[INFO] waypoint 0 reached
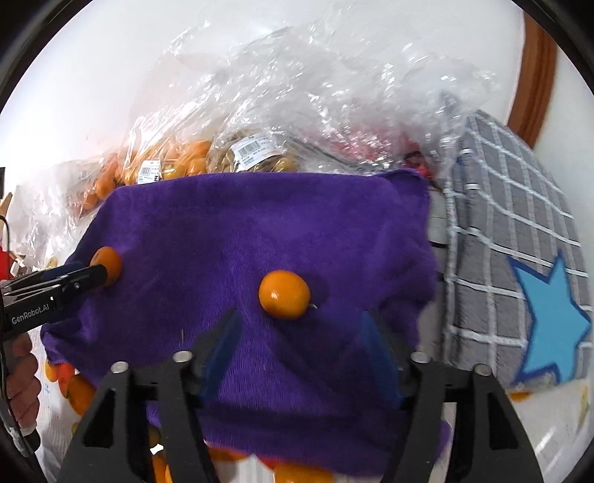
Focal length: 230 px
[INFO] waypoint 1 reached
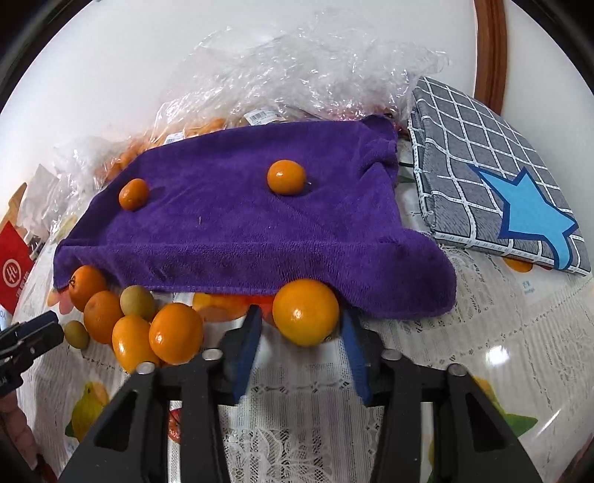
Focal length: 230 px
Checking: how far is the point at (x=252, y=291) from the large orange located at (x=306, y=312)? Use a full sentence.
distance from the point at (x=252, y=291) to the large orange located at (x=306, y=312) is roughly 4.5 centimeters
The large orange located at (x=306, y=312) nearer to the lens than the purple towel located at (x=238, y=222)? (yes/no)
yes
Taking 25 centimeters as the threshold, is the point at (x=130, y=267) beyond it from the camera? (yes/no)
no
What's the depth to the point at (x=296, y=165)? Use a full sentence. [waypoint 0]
From the lens, the point at (x=296, y=165) is about 23.3 centimeters away.
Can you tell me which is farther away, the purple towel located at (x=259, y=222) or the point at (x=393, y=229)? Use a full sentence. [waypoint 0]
Between the point at (x=393, y=229) and the purple towel located at (x=259, y=222), the one that lies farther from the camera is the purple towel located at (x=259, y=222).
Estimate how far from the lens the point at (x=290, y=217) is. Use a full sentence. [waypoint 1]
The camera sees the point at (x=290, y=217) at a depth of 17.6 centimeters.
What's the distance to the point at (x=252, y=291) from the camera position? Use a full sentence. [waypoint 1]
The point at (x=252, y=291) has a depth from the camera of 13.7 centimeters.
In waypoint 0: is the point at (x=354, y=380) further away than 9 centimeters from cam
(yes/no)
yes
